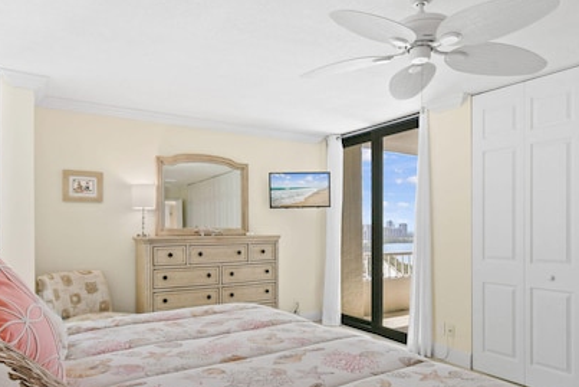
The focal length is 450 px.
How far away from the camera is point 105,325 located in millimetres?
2164

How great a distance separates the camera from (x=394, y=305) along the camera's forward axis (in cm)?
559

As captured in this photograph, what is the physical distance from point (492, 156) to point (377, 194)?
161 centimetres

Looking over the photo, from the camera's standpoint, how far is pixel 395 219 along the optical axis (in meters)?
5.28

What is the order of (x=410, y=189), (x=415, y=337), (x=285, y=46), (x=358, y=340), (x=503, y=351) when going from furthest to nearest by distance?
(x=410, y=189)
(x=415, y=337)
(x=503, y=351)
(x=285, y=46)
(x=358, y=340)

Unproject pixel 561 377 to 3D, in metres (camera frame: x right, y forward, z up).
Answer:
(2.03, 3.31, -1.38)

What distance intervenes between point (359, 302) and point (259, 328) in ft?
12.1

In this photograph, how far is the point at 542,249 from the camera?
11.5 ft

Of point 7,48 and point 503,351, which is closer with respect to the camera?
point 7,48

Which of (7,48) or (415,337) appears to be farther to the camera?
(415,337)

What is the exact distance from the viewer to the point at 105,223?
14.4 feet

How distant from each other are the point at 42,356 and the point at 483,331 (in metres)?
3.62

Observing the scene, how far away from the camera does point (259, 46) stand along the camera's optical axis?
301 cm

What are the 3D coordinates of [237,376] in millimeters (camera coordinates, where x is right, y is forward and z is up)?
(-177, 1485, -623)

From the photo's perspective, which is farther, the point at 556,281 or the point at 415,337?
the point at 415,337

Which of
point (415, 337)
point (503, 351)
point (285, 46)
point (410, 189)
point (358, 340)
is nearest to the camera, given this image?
point (358, 340)

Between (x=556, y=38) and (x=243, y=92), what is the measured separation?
7.62 feet

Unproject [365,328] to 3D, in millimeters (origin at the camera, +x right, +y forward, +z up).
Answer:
(910, 5301, -1625)

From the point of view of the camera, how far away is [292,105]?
4428 millimetres

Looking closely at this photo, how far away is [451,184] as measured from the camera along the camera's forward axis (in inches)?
168

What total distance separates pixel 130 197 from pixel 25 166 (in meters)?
1.14

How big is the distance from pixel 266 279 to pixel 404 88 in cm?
300

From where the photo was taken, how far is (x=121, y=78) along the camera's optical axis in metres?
3.62
